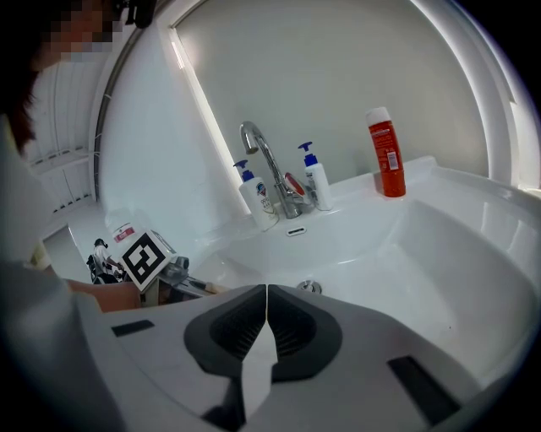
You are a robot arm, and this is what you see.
Estimate depth: point column 336, row 213. Answer in cm. Round it. Answer in JSON. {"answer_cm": 28}
Find the depth of point column 150, row 204. Answer in cm. Round it. Answer in JSON. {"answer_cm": 65}
Find the faucet. Give the pixel, then the depth in cm. Answer in JSON. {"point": [274, 170], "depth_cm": 32}
